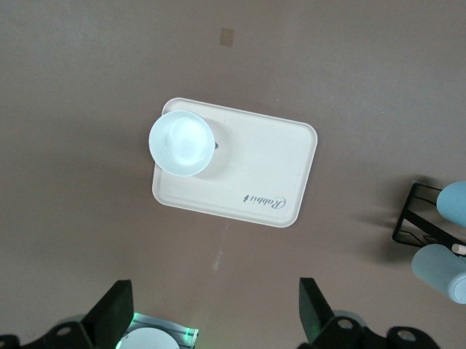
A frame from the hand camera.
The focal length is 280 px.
What left-right and up-down translation of the end effector aligns it with the tray @ <253, 182>, leaving depth alone? Use a full sentence.
Answer: The horizontal and vertical correction to target the tray @ <253, 182> is 1.8 inches right and 0.7 inches up.
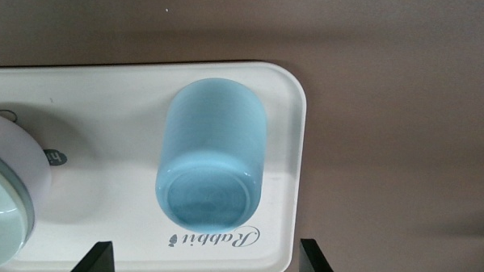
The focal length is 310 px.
What left-right and up-down translation of the end effector aligns it with the tray @ <97, 116>, leaving depth alone? Use a full sentence.
Answer: The horizontal and vertical correction to target the tray @ <97, 116> is 3.5 inches left and 2.5 inches up.
